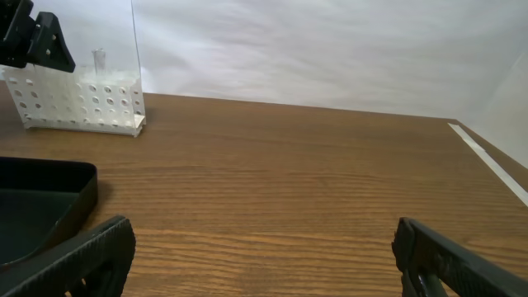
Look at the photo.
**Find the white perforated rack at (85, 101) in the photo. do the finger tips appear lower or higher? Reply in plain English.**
The finger tips are lower in the photo.

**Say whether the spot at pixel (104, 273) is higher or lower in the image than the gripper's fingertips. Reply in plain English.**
The spot at pixel (104, 273) is lower in the image.

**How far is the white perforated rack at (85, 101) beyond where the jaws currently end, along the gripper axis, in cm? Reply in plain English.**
The forward distance from the fingertips along the gripper's pointing direction to the white perforated rack at (85, 101) is 30.2 centimetres.

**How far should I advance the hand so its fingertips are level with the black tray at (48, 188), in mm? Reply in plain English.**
The forward offset of the black tray at (48, 188) from the gripper's fingertips along the gripper's axis is 158 millimetres.

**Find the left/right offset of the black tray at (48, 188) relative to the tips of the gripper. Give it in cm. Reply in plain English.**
With respect to the gripper tips, the lateral displacement of the black tray at (48, 188) is 27.1 centimetres left.

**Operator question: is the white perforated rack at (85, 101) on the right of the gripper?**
No

